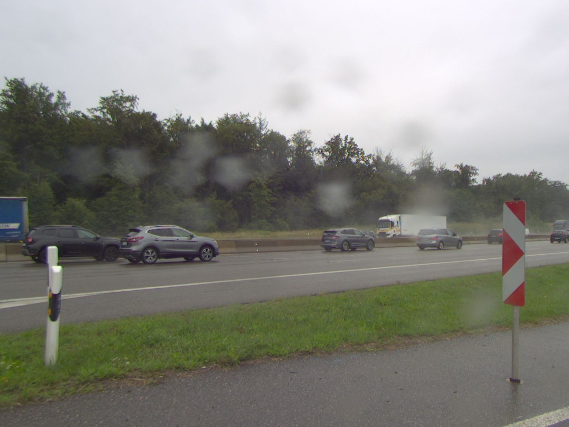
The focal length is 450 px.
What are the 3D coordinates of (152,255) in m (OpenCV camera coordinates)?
(-5.52, 1.69, 18.86)

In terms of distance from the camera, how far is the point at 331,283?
345 inches

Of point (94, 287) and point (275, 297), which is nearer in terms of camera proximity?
point (275, 297)

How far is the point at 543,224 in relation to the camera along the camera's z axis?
4238 millimetres

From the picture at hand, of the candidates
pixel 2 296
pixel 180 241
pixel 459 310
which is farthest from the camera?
pixel 180 241

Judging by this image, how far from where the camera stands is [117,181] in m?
70.2

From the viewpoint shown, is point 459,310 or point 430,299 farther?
point 430,299

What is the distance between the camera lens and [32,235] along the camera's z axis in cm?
1925

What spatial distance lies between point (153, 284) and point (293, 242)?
23.7 m

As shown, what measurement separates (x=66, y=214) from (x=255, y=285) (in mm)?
64183

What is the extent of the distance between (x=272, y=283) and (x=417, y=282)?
3.22 meters

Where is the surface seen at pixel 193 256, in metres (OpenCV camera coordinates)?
(-3.98, 1.81, 19.84)

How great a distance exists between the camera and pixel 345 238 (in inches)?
1252

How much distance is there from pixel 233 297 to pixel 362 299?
92.3 inches

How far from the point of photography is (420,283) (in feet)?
31.6

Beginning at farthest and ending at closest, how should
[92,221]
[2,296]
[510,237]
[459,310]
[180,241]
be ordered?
[92,221]
[180,241]
[2,296]
[459,310]
[510,237]

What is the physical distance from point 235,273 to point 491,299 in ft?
27.3

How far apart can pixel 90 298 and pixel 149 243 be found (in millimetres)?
11206

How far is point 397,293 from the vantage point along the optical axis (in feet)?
27.9

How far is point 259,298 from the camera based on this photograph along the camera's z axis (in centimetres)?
744

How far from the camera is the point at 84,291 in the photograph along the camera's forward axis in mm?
8709

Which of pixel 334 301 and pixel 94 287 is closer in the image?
pixel 334 301

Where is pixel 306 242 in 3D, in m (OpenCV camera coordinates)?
(1.72, 2.16, 34.00)
